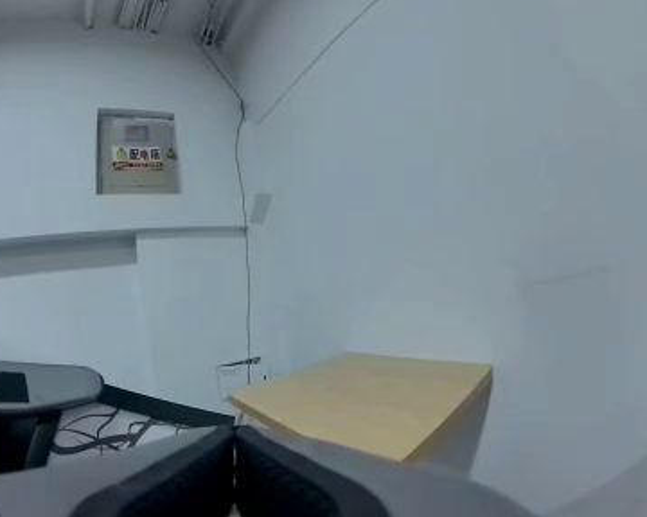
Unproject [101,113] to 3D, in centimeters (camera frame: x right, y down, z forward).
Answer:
(-117.3, -88.9, 112.5)

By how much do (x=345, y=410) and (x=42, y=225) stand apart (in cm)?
144.8

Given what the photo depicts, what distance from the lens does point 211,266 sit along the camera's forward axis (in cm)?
141.0

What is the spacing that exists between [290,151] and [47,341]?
5.285 feet

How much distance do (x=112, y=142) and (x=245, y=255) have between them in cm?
102.0

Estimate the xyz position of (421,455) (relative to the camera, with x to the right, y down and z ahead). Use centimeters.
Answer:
(19.2, 32.8, 41.5)

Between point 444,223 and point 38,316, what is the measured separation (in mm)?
1777

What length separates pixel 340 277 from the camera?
4.073 ft

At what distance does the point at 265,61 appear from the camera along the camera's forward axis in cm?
152.3

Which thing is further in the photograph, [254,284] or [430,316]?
[254,284]

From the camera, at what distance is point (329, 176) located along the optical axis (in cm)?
126.7

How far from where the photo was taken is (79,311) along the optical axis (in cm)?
95.5

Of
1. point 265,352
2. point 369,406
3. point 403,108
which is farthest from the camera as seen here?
point 265,352

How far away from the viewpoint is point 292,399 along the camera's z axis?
0.682 meters

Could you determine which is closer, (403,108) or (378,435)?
(378,435)

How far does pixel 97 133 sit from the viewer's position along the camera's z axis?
110.3cm

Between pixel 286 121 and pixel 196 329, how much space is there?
1244 mm

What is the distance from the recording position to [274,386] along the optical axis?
80.2 cm

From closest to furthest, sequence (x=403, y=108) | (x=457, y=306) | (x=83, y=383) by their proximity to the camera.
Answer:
(x=83, y=383) < (x=457, y=306) < (x=403, y=108)

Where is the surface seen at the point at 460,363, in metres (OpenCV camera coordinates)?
(0.459, 0.320, 0.850)

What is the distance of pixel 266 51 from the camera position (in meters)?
1.505

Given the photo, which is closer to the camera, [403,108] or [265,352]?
[403,108]

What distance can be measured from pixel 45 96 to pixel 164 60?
816 millimetres
